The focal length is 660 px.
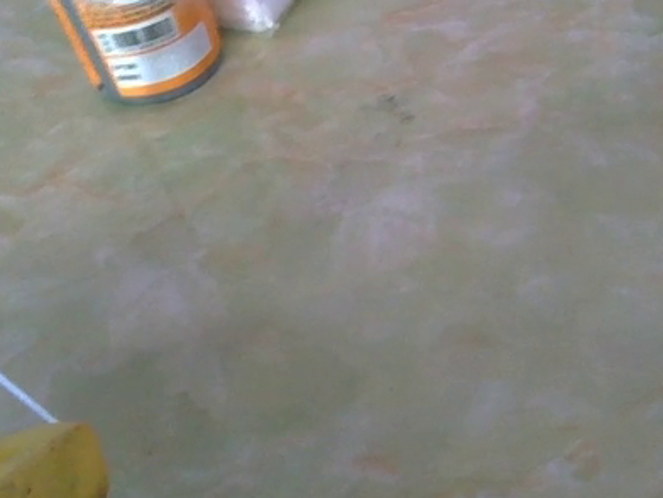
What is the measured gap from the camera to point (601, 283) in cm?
18.3

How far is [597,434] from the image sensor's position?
6.25 inches

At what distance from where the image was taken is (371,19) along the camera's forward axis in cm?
27.9

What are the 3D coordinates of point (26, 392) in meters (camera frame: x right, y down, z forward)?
(-0.083, 0.039, 0.196)

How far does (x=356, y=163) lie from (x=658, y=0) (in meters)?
0.15

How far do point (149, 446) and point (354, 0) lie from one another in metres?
0.20

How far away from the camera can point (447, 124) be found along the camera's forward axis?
0.762 ft

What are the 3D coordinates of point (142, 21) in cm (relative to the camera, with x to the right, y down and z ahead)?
(-6.6, -8.1, 23.6)

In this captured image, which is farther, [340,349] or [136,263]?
[136,263]

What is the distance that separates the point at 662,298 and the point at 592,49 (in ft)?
0.38

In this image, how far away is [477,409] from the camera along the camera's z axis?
0.553ft

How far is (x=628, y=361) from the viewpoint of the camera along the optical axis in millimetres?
168

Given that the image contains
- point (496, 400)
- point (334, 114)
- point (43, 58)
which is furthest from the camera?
point (43, 58)

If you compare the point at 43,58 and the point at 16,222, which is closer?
the point at 16,222

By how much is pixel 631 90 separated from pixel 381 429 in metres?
0.15

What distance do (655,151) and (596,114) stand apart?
0.085 ft

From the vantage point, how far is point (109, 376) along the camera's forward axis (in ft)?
0.64

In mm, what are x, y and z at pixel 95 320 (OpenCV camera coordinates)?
(-69, 21, 206)

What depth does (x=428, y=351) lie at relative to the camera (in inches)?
7.11

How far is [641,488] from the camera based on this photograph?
0.15 meters

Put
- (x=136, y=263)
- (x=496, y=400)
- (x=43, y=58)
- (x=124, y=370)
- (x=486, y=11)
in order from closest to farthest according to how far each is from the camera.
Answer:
(x=496, y=400), (x=124, y=370), (x=136, y=263), (x=486, y=11), (x=43, y=58)

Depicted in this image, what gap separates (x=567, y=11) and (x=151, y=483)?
0.23 meters

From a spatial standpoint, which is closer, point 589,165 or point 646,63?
point 589,165
